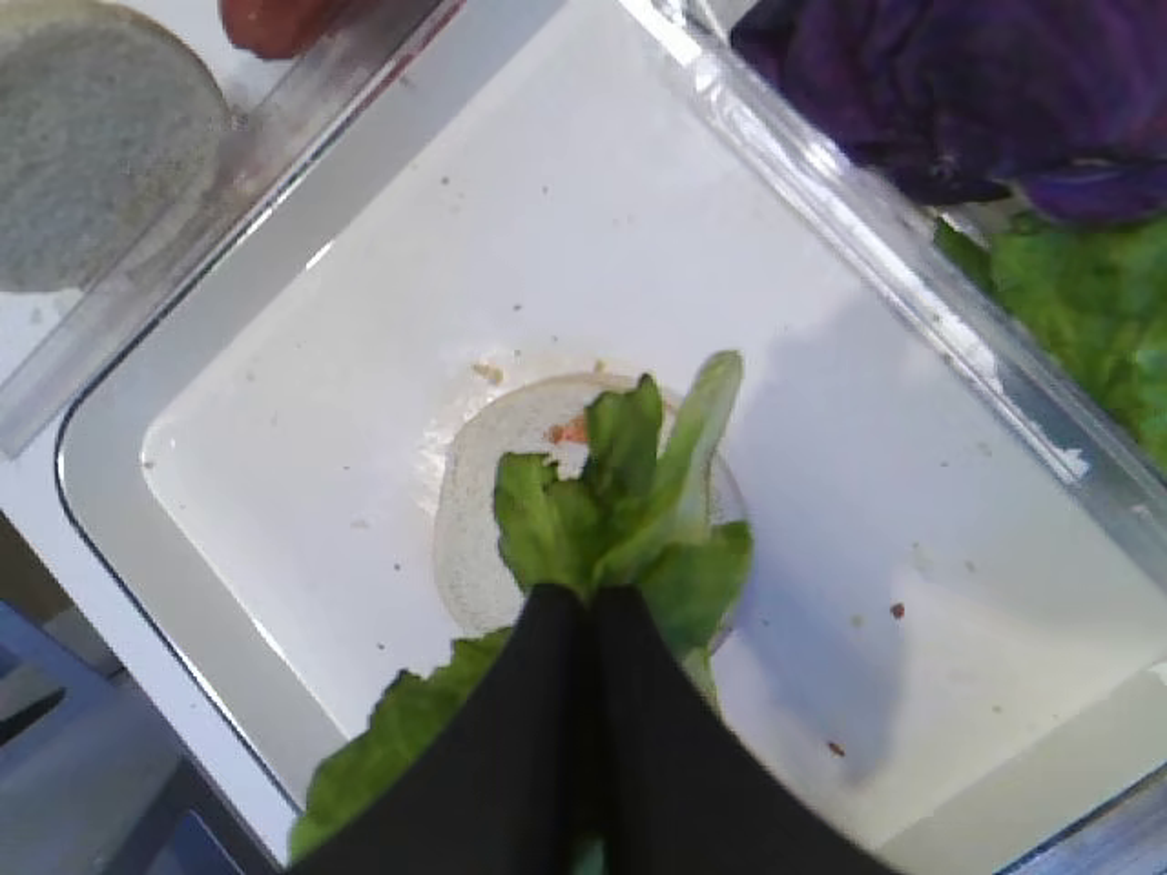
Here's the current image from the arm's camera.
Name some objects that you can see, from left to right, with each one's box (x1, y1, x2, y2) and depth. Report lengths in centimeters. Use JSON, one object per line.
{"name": "clear plastic container", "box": [0, 0, 461, 458], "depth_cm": 26.6}
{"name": "white round bread slice", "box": [0, 0, 230, 292], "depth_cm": 22.9}
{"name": "white tray", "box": [60, 0, 1167, 873], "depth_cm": 24.2}
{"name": "white round bread slice", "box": [434, 374, 746, 634], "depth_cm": 25.3}
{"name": "clear plastic container", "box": [622, 0, 1167, 583], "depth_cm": 23.5}
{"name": "purple cabbage", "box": [731, 0, 1167, 224], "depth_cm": 19.1}

